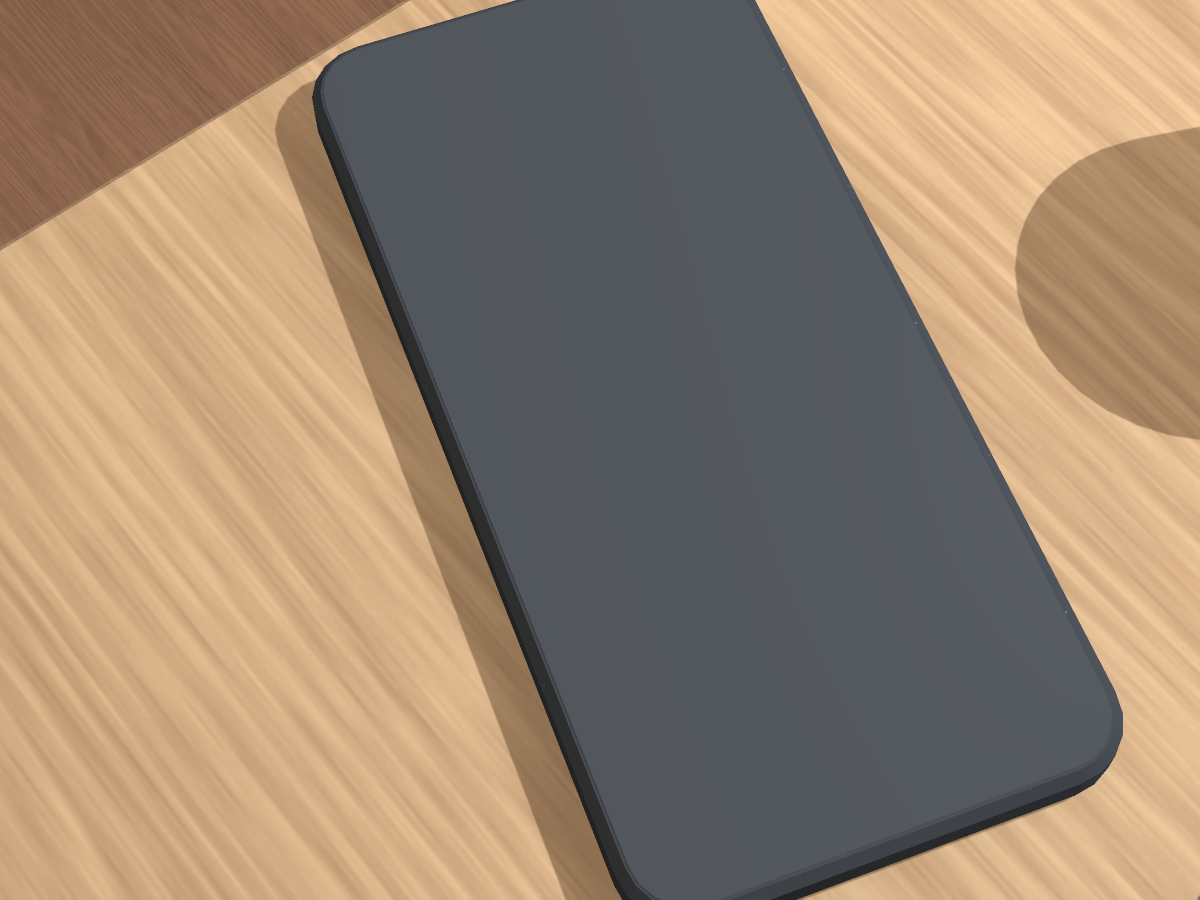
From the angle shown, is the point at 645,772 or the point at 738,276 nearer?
the point at 645,772

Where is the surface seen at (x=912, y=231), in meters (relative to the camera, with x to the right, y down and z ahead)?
(0.051, -0.035, 0.366)

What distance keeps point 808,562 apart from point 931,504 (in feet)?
0.068

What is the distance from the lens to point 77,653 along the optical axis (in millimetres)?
330

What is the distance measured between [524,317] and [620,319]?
0.015m

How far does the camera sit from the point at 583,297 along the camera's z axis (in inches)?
13.79

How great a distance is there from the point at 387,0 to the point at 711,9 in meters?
1.242

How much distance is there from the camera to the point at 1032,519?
1.122 feet

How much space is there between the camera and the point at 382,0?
1584 mm

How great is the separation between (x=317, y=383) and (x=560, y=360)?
1.53 inches

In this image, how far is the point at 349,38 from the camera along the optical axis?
0.384 meters

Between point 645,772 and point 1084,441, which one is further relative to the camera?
point 1084,441

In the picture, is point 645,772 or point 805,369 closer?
point 645,772

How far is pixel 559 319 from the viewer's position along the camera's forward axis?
0.348 metres

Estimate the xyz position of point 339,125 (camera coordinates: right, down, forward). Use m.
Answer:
(-0.042, -0.052, 0.365)

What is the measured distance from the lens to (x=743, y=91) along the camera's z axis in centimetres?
36.9

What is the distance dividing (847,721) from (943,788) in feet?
0.053

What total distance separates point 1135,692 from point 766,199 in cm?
9.6

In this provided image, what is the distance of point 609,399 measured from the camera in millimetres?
342

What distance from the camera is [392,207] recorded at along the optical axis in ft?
1.174

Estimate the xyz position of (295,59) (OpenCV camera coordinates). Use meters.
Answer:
(-0.210, -0.269, 1.559)
